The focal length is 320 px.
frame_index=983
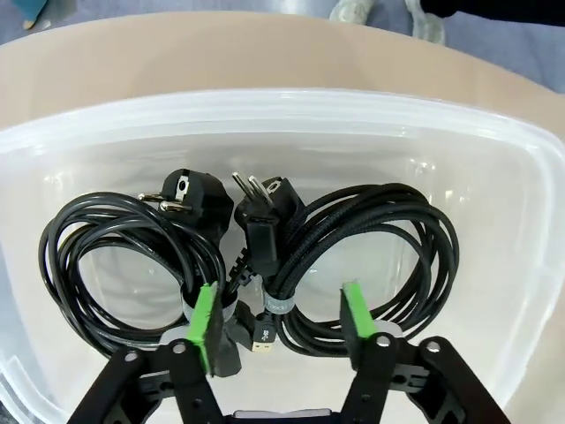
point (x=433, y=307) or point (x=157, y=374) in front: point (x=157, y=374)
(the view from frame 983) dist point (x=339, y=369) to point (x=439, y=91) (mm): 243
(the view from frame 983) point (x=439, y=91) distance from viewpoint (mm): 192
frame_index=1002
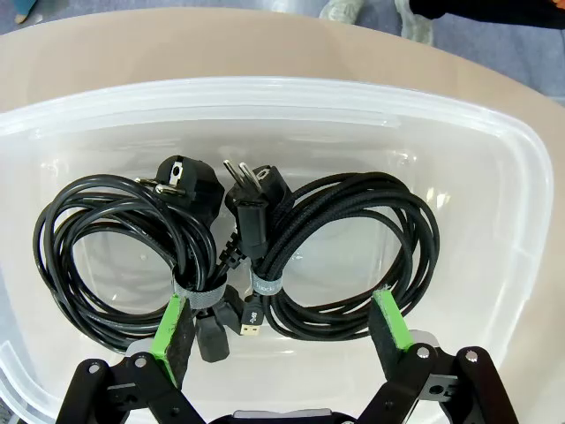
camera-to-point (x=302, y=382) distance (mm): 286
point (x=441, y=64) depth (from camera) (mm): 200
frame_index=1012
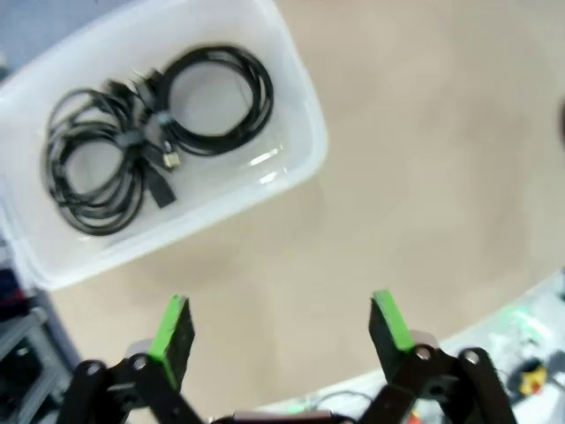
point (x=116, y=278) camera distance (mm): 381
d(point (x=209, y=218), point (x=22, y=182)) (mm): 244
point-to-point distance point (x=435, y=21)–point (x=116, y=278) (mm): 571
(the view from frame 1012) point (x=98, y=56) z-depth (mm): 284
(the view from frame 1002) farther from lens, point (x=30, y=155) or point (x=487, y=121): point (x=30, y=155)
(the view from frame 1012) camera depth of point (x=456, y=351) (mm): 666
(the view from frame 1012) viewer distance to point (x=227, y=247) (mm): 391
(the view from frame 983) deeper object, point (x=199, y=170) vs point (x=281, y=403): point (x=281, y=403)
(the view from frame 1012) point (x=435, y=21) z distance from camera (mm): 362
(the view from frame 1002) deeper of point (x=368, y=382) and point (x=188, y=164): point (x=368, y=382)
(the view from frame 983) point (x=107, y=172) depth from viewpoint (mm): 189
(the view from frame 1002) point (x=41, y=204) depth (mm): 210
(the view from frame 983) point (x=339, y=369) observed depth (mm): 264
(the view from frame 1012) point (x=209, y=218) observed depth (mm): 276
